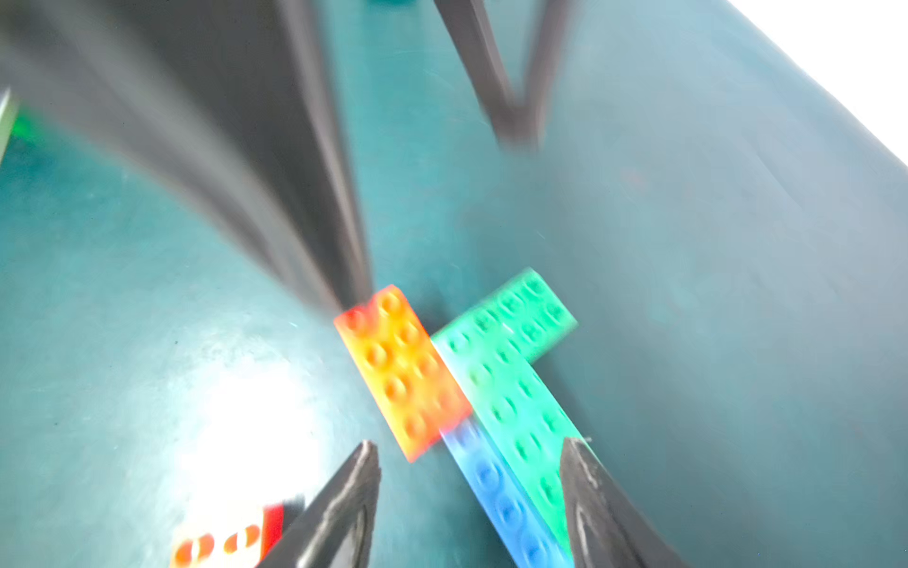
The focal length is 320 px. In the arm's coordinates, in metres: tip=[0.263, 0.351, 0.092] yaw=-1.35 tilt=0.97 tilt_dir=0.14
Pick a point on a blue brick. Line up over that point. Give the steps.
Blue brick: pixel (528, 539)
Spot straight below the gripper: (439, 465)
Gap right in the image ≈ 0.034 m
Gap up in the image ≈ -0.024 m
Image right, in the arm's axes = (cos(yaw), sin(yaw)) = (cos(-1.35), sin(-1.35)) = (0.219, -0.976)
Image up, in the arm's axes = (-sin(yaw), cos(yaw)) = (0.976, 0.219)
Move = gap right * image right + gap up * image up = 0.034 * (0.219, -0.976) + (-0.024) * (0.976, 0.219) = (-0.016, -0.038) m
New position = tip + move = (0.263, 0.351) + (-0.016, -0.038) = (0.247, 0.313) m
Length of the move = sqrt((-0.016)^2 + (-0.038)^2) = 0.041 m
Lined up already (within 0.02 m)? 0.041 >= 0.02, so no
